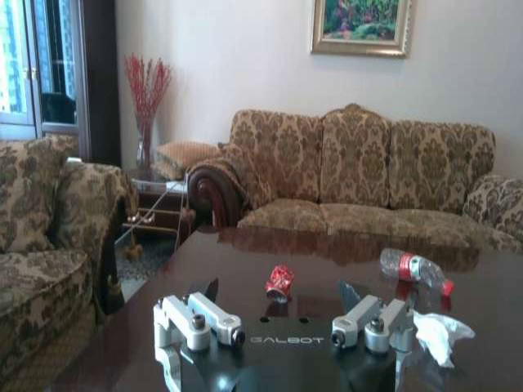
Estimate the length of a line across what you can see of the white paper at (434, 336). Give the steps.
Actual size ≈ 7.5 cm
Edge pixels: (426, 349), (448, 317)
Size in the image = √((448 - 426)² + (349 - 317)²) = 39 px
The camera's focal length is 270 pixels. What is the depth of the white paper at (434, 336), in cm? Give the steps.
Depth = focal length · actual size / size in the image = 270 · 7.5 / 39 = 51.9 cm
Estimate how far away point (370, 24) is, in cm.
228.1
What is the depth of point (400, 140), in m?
2.085
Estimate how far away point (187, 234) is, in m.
1.748
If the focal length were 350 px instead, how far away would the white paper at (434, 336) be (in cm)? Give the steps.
Depth = focal length · actual size / size in the image = 350 · 7.5 / 39 = 67.3 cm
